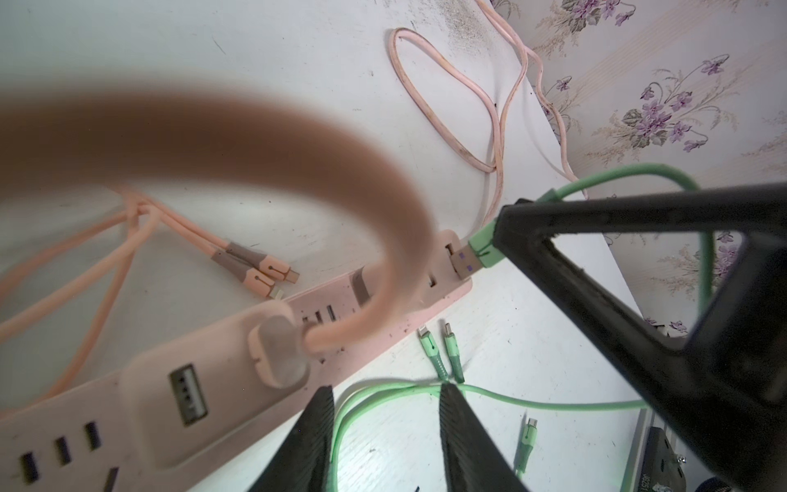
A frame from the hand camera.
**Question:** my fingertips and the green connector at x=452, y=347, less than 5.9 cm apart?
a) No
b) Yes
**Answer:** a)

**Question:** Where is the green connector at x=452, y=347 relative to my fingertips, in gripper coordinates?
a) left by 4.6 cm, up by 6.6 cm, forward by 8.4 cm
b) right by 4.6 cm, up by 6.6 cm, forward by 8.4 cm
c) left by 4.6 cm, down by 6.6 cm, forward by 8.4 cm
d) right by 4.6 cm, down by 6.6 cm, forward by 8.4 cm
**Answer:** d)

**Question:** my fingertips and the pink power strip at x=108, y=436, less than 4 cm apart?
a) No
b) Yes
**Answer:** a)

